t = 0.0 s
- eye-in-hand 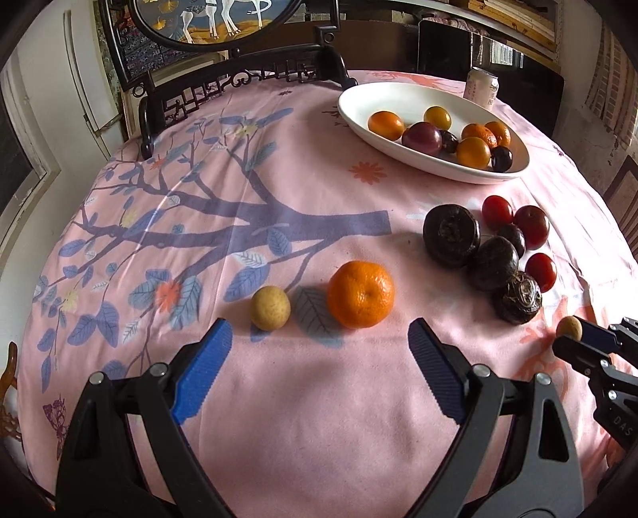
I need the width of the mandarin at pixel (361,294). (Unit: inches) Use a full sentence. The mandarin at pixel (361,294) is roughly 1.5 inches across.
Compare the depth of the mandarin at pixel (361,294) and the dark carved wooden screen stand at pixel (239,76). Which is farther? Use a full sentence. As for the mandarin at pixel (361,294) and the dark carved wooden screen stand at pixel (239,76), the farther away is the dark carved wooden screen stand.
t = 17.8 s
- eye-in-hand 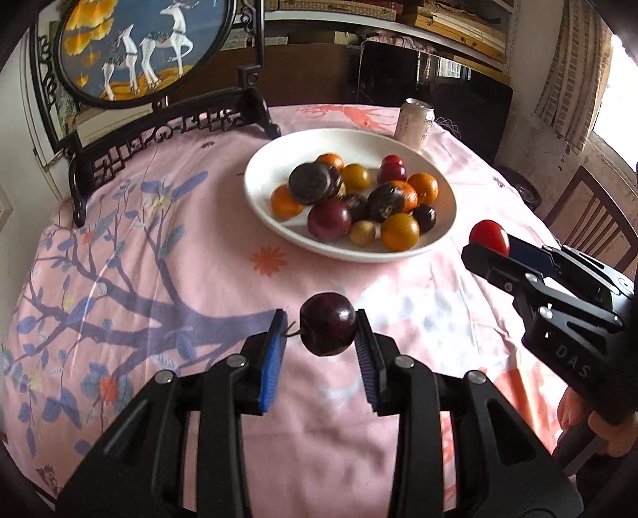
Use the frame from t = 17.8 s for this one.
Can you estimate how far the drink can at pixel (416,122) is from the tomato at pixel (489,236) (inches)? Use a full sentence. A string stretched from the tomato at pixel (489,236) to the drink can at pixel (416,122) would measure 13.0 inches.
